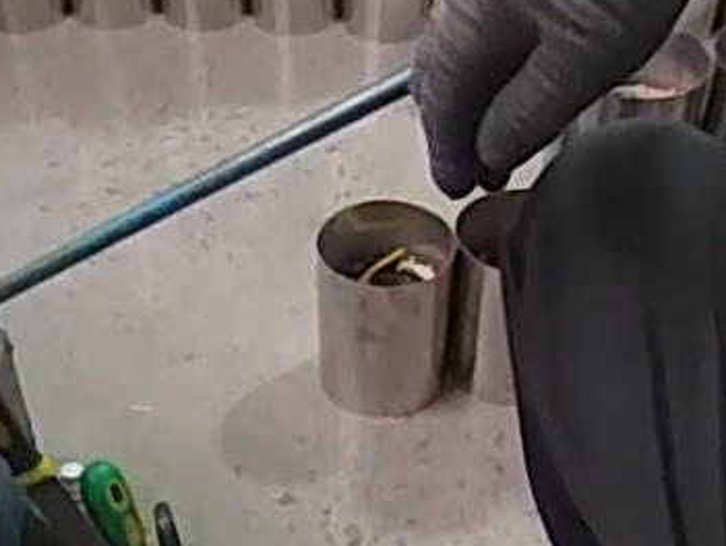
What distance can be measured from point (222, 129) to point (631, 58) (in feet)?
3.53

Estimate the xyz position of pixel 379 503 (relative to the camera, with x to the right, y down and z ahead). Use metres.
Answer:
(0.014, 0.200, 1.102)

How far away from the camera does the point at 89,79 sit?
163.1 cm

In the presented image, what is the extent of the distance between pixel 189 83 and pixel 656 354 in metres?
1.11

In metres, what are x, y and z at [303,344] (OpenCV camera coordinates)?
(-0.059, 0.070, 1.250)

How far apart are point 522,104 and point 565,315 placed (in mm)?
151

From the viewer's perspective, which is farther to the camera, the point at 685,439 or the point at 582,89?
the point at 685,439

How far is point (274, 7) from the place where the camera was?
170.6 centimetres

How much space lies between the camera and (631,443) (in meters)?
0.62

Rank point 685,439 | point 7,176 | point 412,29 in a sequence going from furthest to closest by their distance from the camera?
point 412,29, point 7,176, point 685,439

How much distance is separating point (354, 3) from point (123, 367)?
2.183 feet

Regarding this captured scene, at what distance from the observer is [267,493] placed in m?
1.11

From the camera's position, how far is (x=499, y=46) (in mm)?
499

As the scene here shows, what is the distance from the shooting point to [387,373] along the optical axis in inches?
46.10

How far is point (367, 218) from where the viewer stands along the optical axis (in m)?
1.18

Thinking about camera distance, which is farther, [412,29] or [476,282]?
[412,29]

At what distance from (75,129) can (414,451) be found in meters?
0.65

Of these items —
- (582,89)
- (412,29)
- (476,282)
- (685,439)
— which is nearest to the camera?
(582,89)

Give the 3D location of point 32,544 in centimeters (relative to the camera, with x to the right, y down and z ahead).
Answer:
(-25.2, 20.7, 95.5)

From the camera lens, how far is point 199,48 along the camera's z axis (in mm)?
1705

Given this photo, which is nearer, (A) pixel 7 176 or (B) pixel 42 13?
(A) pixel 7 176

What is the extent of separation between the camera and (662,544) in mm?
615

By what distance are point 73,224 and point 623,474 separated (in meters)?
0.94
